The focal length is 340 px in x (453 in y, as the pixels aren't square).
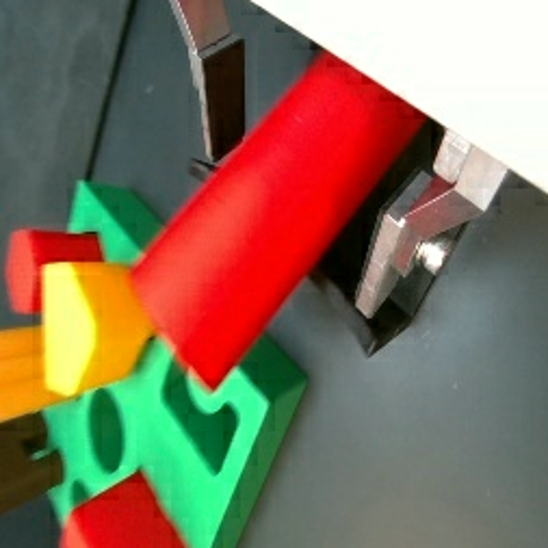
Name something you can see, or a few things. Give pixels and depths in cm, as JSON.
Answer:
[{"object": "glossy red peg", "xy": [258, 226], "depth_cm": 12.2}, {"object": "dark fixture", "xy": [377, 323], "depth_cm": 14.9}]

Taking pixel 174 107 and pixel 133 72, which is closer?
pixel 174 107

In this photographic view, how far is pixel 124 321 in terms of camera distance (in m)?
0.212

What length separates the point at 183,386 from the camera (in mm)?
252

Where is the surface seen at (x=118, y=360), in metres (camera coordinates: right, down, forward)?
(-0.102, 0.043, 0.219)

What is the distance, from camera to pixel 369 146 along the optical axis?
137mm

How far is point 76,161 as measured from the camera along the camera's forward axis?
35.8 centimetres

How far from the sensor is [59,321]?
8.34 inches

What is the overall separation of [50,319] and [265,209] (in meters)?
0.177

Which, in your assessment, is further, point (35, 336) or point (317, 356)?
point (35, 336)

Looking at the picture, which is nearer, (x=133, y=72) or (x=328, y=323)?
(x=328, y=323)

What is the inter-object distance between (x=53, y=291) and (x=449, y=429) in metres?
0.248

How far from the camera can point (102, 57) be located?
32.9 centimetres

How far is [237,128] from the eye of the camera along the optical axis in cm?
17.7

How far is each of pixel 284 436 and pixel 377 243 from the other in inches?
6.16

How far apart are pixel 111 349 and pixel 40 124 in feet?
0.793

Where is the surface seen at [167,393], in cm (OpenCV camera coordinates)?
(-7.6, 6.4, 24.1)

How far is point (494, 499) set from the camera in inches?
6.85
